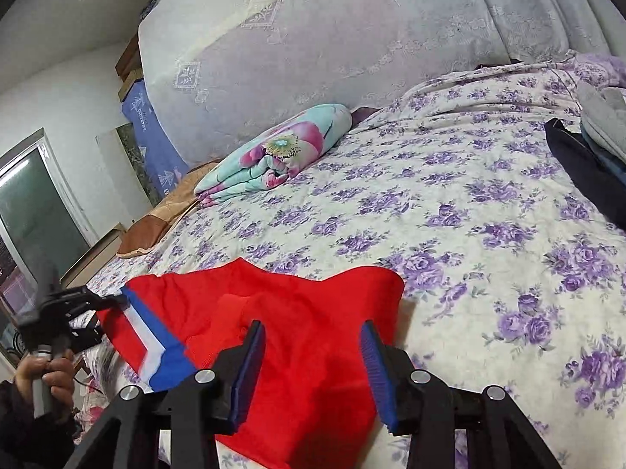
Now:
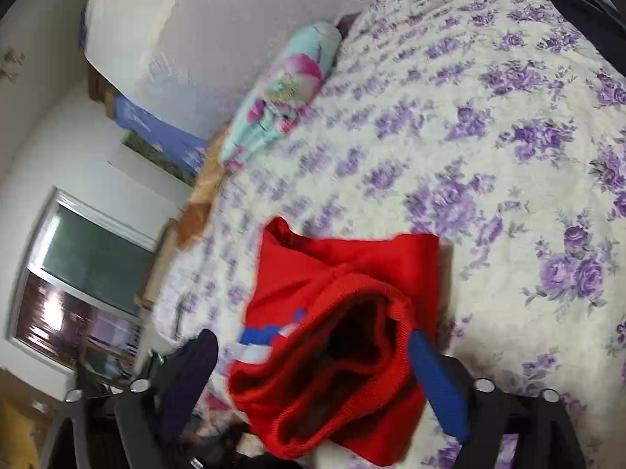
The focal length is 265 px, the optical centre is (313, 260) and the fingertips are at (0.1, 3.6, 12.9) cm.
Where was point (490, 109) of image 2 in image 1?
[468, 210]
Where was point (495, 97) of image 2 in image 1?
[474, 202]
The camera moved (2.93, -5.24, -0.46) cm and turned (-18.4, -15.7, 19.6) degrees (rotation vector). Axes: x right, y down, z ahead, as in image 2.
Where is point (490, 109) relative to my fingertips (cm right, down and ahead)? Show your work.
Match in image 1: (468, 210)
Lens distortion: too large to triangulate
Estimated depth ≈ 16.6 cm
Right of the camera ≈ 15.7 cm
Down from the camera ≈ -13.5 cm
Offset = (right, down, depth) - fingertips = (15.7, -13.5, 16.6) - (0.1, 3.6, 12.9) = (15.6, -17.1, 3.7) cm
Between the fingers? no
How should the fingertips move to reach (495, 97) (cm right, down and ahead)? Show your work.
Match in image 1: (474, 202)
Lens distortion: too large to triangulate
Estimated depth ≈ 16.4 cm
Right of the camera ≈ 16.7 cm
Down from the camera ≈ -15.0 cm
Offset = (right, down, depth) - fingertips = (16.7, -15.0, 16.4) - (0.1, 3.6, 12.9) = (16.6, -18.6, 3.5) cm
Between the fingers? no
